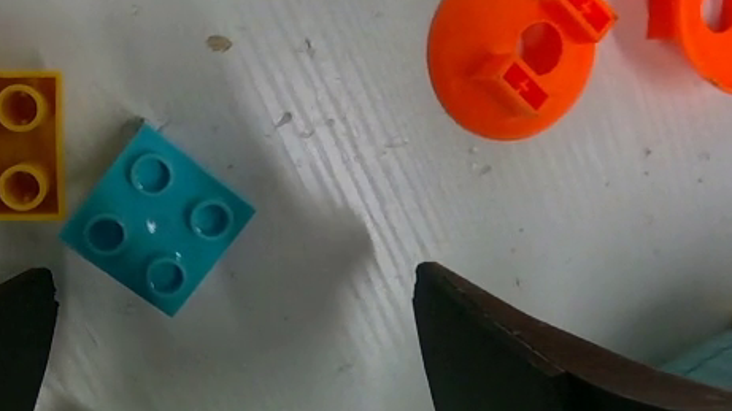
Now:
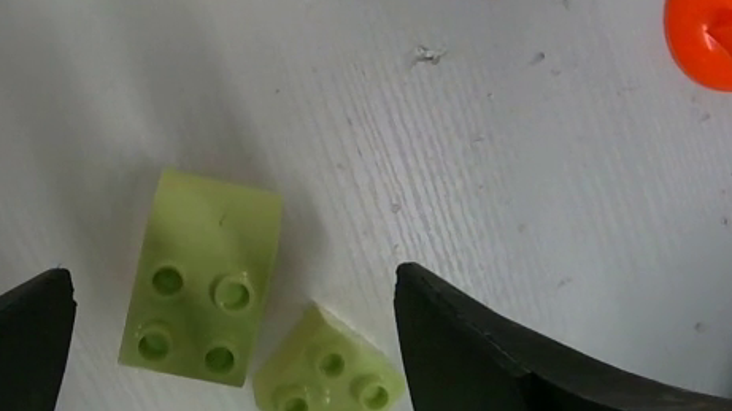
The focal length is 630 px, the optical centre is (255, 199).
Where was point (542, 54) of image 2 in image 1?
[289, 114]
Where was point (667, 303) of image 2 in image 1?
hidden
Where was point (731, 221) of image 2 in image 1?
[524, 280]
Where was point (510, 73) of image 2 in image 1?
[253, 139]
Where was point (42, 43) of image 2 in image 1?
out of view
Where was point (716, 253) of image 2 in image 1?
hidden
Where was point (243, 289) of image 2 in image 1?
out of view
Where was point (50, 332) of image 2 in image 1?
on the gripper
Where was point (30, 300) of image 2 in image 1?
on the gripper
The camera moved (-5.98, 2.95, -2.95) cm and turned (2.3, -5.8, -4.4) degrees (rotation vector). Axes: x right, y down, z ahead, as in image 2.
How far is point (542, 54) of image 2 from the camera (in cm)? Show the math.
In image 1: (289, 114)
Lens distortion: small
Without the rotation = (289, 114) rotated by (-2.3, 5.8, 4.4) degrees = (359, 144)
Disparity in x = 359 − 542 = -183 px
Pixels from centre = 359 − 255 = 104 px
Depth = (focal length × move right − pixels from centre × move ahead) / disparity = (630 × (-5.98) − 104 × (-2.95)) / (-183) = (-3767.4 − (-306.8)) / (-183) = -3460.6 / (-183) = 18.9 cm
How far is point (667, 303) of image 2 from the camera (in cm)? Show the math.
In image 1: hidden, so can't triangulate
Depth ≈ 20.0 cm
